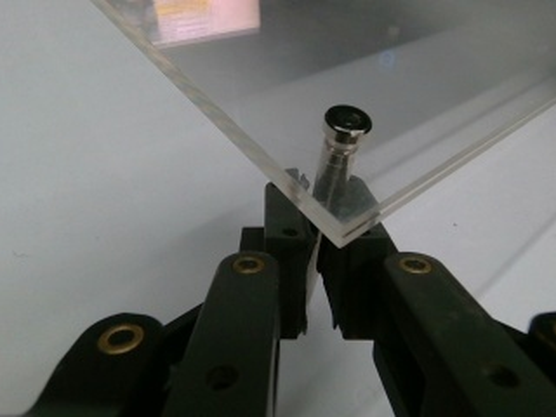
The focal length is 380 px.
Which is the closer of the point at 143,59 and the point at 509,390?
the point at 509,390

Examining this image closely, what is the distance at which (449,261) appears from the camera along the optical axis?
13.7cm

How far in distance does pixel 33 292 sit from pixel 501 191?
0.582 feet

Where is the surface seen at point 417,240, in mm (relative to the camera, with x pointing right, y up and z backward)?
(52, -12, -139)

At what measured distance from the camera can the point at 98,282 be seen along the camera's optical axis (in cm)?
10.7

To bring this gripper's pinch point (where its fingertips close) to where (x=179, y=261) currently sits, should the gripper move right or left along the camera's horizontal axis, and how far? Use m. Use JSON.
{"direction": "left", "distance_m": 0.042}

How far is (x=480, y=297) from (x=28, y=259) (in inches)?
5.71

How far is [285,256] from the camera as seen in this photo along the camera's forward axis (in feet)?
0.264

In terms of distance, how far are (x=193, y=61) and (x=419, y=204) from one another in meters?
0.110

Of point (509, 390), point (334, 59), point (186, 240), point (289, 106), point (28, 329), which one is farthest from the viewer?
point (334, 59)

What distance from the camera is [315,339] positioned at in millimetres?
111

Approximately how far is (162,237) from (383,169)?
0.287 feet

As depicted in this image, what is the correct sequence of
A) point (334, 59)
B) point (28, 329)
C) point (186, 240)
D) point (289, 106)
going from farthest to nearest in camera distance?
point (334, 59) → point (289, 106) → point (186, 240) → point (28, 329)

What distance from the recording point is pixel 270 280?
68 mm

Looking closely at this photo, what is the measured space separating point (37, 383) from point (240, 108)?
107mm

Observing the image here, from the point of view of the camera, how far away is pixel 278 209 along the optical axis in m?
0.092

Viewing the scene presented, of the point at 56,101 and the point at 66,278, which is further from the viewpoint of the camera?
the point at 56,101

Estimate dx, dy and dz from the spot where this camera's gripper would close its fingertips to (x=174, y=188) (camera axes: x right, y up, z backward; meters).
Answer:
(-0.047, 0.009, -0.017)

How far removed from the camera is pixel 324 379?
0.106 m

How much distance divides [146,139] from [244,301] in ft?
0.308

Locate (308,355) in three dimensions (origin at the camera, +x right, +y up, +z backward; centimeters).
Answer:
(0.9, -4.3, -10.9)

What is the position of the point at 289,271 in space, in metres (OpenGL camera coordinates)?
(0.002, -0.014, -0.081)

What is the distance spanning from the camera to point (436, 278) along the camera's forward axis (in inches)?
2.69

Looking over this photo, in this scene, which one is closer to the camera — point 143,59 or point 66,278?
point 66,278

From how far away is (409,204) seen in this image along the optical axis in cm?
14.8

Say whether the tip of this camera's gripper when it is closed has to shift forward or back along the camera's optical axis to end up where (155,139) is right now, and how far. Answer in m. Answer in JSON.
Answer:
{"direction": "forward", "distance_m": 0.026}

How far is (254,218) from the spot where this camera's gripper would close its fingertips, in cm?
2.7
